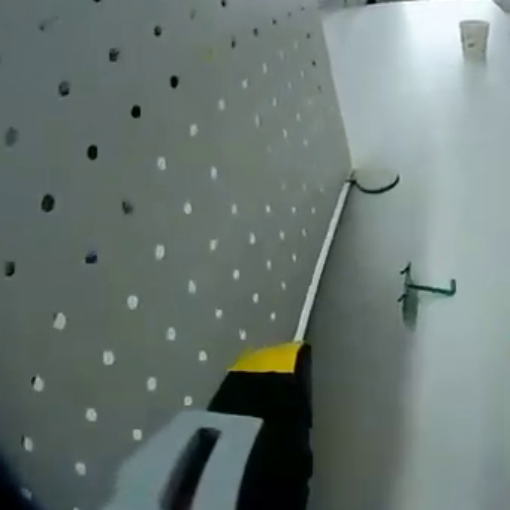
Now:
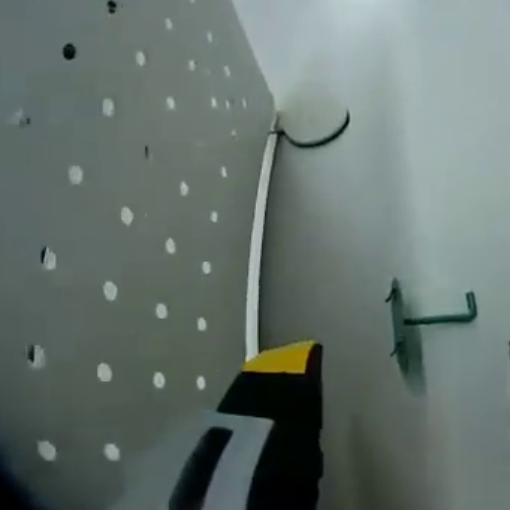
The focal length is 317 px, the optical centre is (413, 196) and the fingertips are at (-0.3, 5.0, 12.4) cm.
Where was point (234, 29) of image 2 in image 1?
[328, 83]
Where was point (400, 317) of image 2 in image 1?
[407, 282]
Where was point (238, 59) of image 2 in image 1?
[328, 110]
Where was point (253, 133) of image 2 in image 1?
[337, 176]
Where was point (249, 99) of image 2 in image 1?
[331, 146]
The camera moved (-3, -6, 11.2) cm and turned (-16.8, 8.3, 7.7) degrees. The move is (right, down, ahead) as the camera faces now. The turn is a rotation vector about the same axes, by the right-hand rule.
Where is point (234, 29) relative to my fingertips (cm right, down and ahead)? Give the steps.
In image 1: (328, 83)
Lens distortion: too large to triangulate
Estimated depth: about 15.0 cm
Right of the camera: about -10.9 cm
Down from the camera: about -10.2 cm
From the fingertips = (right, down, depth) - fingertips = (-10.9, -10.2, 15.0) - (-0.3, 5.0, 12.4) = (-10.6, -15.2, 2.6) cm
Would closing now pinch that exact spot? no
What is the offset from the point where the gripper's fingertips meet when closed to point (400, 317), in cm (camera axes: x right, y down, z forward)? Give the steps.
In image 1: (407, 282)
Lens distortion: small
Corrected for the turn = (407, 282) rotated by (16.8, -8.3, -7.7) degrees = (367, 191)
Shift in y = 191 - 317 = -126 px
Pixels from centre = 191 - 196 = -5 px
Depth = (focal length * move down - pixels from centre * move ahead) / shift = (317 * (-6) - (-5) * 11.2) / (-126) = (-1902 - (-56)) / (-126) = -1846 / (-126) = 14.7 cm
Right of the camera: about -0.6 cm
Down from the camera: about 5.9 cm
From the fingertips = (right, down, depth) - fingertips = (-0.6, 5.9, 14.7) - (-0.3, 5.0, 12.4) = (-0.3, 0.9, 2.3) cm
Would closing now pinch that exact spot? no
